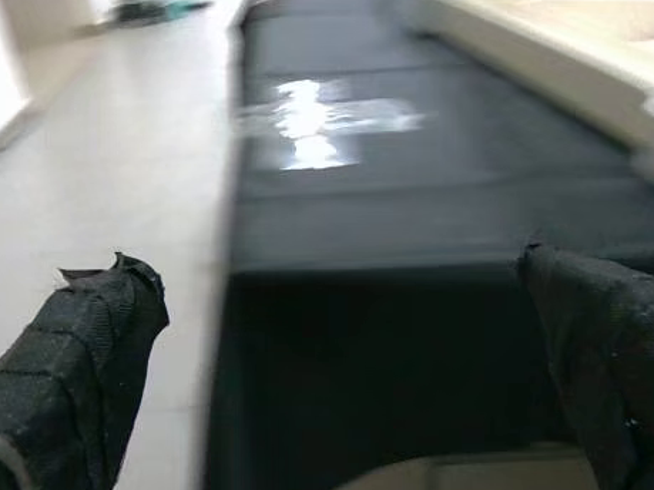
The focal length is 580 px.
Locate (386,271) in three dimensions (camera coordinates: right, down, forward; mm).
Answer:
(29, 13, 284)

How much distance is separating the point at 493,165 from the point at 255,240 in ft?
0.553

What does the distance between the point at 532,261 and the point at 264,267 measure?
19.3cm

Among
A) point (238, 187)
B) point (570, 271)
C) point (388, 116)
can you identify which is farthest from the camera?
point (388, 116)

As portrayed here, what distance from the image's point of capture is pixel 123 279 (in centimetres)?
8.7

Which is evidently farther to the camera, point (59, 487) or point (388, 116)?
point (388, 116)

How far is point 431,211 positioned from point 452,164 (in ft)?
0.216

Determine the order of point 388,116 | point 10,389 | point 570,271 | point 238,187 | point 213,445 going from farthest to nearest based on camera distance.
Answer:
point 388,116
point 238,187
point 213,445
point 570,271
point 10,389

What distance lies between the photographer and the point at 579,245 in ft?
0.982

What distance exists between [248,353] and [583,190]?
0.715 feet

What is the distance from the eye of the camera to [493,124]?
1.423 feet

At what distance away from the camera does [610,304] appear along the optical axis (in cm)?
7.9

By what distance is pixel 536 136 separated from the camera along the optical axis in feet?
1.353

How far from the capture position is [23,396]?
0.063 m

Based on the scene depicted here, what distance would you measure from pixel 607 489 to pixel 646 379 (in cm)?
1.8

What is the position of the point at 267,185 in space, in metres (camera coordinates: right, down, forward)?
(-0.038, -0.037, 0.364)

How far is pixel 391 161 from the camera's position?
385 millimetres

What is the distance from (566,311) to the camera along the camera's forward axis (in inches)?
3.55

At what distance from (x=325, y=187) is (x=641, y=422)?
0.968 feet

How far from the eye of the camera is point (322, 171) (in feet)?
1.233

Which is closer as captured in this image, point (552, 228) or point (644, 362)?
point (644, 362)

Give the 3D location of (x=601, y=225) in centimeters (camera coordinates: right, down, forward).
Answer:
(14.7, -1.0, 31.6)
